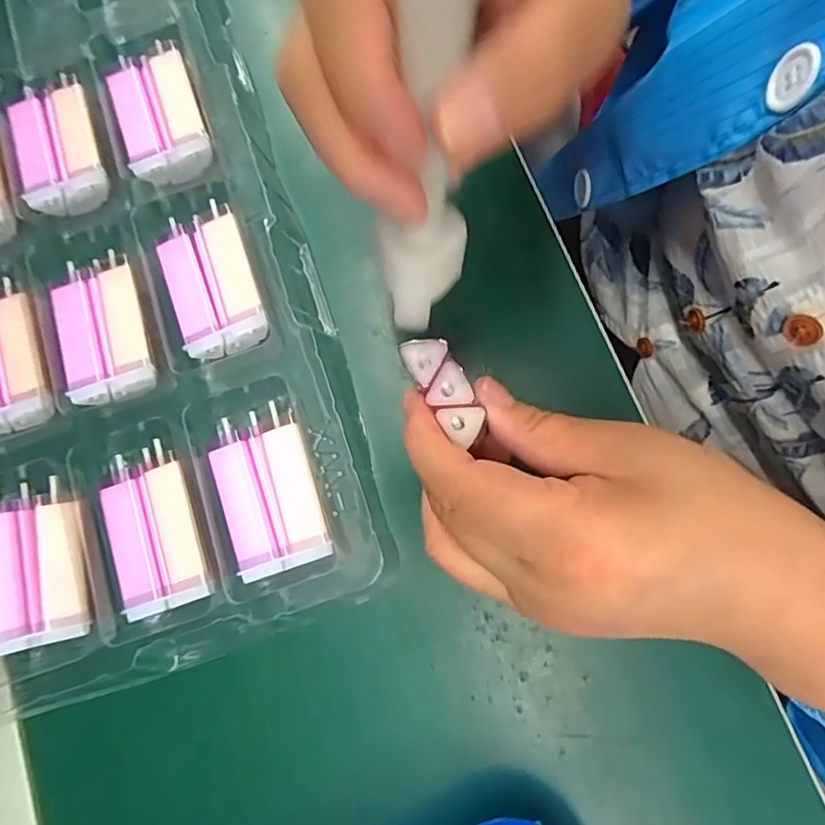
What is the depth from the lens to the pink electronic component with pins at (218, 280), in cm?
25.8
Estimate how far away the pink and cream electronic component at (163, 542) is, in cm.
24.0
